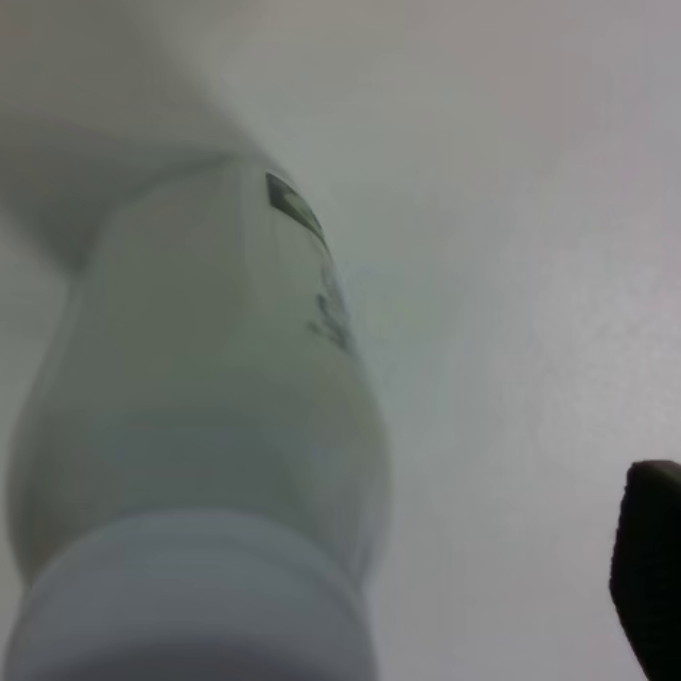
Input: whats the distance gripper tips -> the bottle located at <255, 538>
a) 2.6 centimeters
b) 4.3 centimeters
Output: a) 2.6 centimeters
